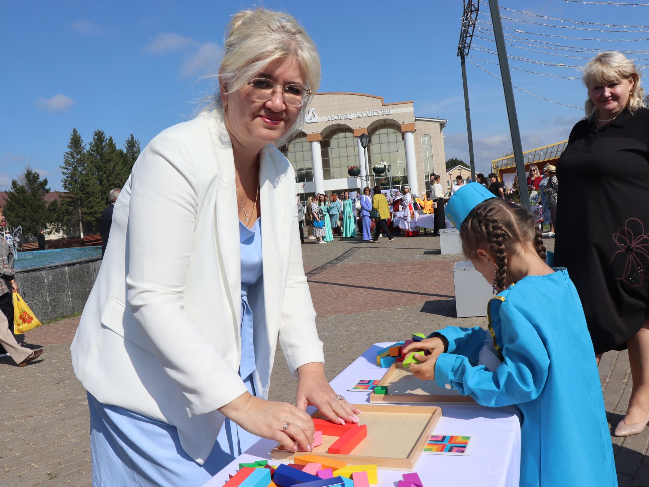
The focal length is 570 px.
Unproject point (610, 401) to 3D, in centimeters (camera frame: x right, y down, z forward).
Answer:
(204, 112, 412)

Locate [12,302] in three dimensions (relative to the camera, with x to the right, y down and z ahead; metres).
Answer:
(-4.05, 0.76, 7.42)

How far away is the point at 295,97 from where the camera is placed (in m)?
1.63

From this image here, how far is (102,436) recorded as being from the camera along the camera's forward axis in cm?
163

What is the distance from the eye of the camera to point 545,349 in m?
1.70

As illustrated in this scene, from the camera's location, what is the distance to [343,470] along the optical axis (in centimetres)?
127

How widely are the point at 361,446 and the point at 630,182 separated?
256 cm

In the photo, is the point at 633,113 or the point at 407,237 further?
the point at 407,237

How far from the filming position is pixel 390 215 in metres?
22.5

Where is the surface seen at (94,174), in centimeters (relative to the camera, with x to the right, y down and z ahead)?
(-3015, -906, 7513)

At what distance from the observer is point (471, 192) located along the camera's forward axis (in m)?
2.38

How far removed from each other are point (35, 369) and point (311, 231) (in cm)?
1917

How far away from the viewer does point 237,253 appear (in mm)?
1522

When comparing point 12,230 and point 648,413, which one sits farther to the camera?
point 12,230

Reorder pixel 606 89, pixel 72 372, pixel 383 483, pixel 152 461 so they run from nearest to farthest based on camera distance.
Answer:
pixel 383 483
pixel 152 461
pixel 606 89
pixel 72 372

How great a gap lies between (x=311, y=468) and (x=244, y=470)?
0.49ft

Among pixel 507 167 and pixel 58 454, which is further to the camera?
pixel 507 167

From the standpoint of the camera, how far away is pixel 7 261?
24.2 ft

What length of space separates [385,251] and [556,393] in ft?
49.1

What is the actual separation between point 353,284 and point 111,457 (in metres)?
9.55

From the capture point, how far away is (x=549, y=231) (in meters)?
16.5

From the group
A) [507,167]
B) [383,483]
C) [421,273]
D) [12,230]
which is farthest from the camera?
[12,230]

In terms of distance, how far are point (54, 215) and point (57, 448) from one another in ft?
235
